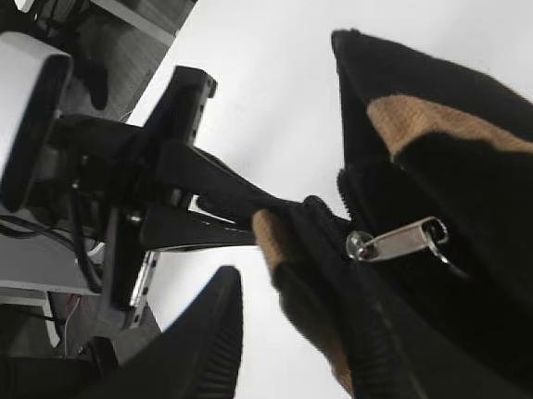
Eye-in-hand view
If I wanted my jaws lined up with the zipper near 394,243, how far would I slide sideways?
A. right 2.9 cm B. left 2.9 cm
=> A
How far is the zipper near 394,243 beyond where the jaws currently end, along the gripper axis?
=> 1.3 cm
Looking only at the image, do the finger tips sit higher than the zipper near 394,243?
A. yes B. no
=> B
